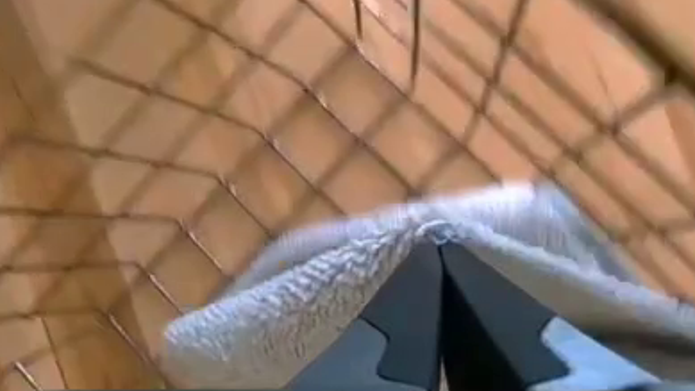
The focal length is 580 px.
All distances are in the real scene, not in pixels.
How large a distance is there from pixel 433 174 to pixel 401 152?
1.5cm

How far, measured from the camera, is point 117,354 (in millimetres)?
251

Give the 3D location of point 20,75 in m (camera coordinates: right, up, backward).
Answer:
(-0.143, 0.053, -0.260)

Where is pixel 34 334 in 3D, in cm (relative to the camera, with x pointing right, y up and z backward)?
(-13.4, -6.0, -26.0)

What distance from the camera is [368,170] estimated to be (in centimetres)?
22.3

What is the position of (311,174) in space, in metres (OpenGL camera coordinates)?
(-0.013, 0.009, -0.229)

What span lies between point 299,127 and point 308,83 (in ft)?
0.059

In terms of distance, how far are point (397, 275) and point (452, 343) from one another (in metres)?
0.014

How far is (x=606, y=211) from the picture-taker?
202 millimetres

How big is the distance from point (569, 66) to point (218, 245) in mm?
152

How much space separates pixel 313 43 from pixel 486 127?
7.5 centimetres

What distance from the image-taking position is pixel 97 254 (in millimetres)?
252

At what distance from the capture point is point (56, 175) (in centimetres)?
25.7

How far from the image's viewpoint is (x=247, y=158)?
0.772 feet

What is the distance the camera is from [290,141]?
0.757 feet

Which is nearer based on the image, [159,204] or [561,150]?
[561,150]

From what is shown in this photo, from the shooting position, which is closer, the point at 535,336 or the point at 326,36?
the point at 535,336

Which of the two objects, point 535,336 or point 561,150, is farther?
point 561,150

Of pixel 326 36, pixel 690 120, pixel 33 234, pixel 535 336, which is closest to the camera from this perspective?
pixel 535 336

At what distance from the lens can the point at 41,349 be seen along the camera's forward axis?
0.260 m

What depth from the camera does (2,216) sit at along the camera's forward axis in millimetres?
263

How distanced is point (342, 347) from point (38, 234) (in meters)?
0.233

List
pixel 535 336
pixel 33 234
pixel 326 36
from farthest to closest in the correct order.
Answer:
pixel 33 234 > pixel 326 36 > pixel 535 336
